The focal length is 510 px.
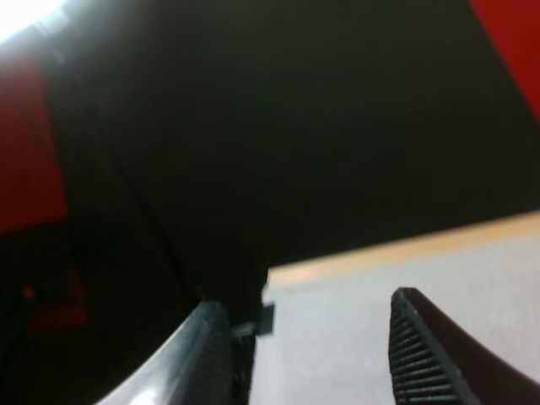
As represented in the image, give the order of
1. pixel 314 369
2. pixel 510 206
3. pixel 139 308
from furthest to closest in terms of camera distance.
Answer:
pixel 139 308 > pixel 510 206 > pixel 314 369

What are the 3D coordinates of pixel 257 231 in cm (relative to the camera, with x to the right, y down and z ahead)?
(-5.1, 4.4, 113.0)

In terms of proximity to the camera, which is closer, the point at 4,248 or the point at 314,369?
the point at 314,369

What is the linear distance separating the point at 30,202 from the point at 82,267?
214 millimetres

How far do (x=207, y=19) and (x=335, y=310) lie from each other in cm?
70.5

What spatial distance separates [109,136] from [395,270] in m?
0.802

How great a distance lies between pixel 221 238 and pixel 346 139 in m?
0.359

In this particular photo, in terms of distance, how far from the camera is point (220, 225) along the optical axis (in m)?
1.174

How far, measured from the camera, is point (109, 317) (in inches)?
48.99

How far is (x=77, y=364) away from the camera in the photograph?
45.87 inches

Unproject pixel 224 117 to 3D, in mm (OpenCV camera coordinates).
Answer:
(-129, -212, 1163)

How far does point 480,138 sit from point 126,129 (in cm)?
80.6

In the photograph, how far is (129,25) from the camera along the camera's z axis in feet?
3.896

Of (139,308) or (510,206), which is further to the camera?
(139,308)

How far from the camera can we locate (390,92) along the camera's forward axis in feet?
3.342

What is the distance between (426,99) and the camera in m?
0.993

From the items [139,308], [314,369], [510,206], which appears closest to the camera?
[314,369]

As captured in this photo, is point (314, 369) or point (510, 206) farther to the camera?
point (510, 206)

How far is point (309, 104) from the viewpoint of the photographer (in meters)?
1.087

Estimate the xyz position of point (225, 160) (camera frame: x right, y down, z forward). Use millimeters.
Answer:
(-126, -116, 1169)

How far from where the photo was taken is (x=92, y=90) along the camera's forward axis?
125.8 centimetres

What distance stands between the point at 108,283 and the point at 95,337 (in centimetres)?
13.6

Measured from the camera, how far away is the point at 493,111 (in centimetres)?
95.2
